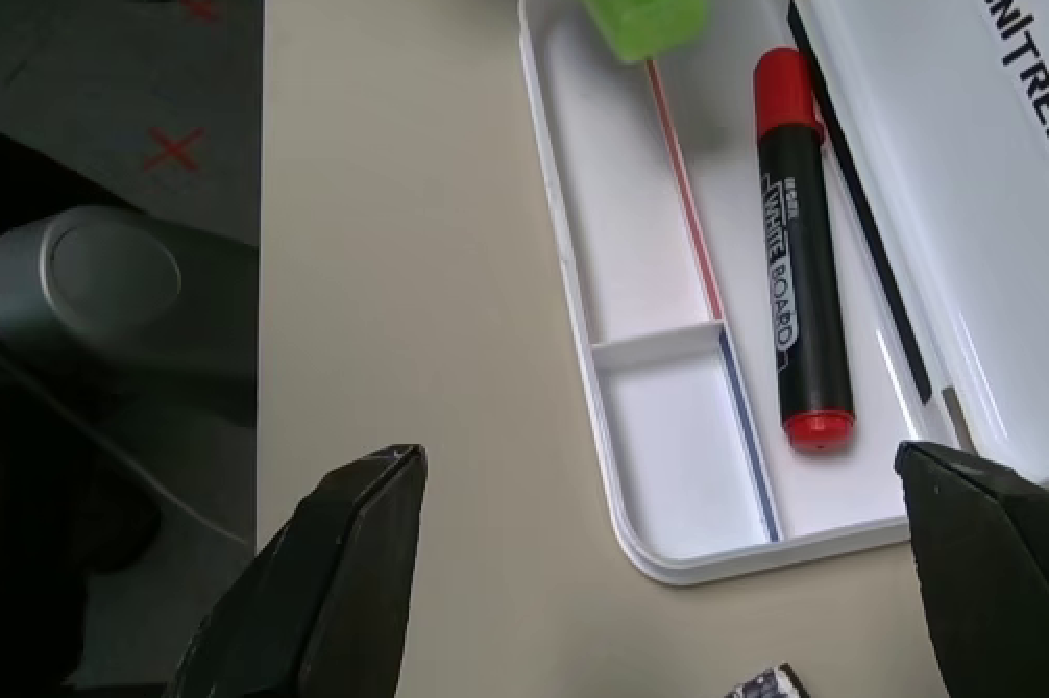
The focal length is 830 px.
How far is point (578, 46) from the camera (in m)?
0.269
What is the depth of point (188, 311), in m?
0.411
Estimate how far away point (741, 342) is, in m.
0.226
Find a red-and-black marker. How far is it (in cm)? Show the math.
Location: (799, 244)
Endpoints: (768, 253), (830, 247)
Size in pixels = sqrt((830 - 768)^2 + (253 - 247)^2) = 62 px
Actual size: about 1.6 cm
Depth = focal length * actual size / size in pixels = 830 * 1.6 / 62 = 21.4 cm
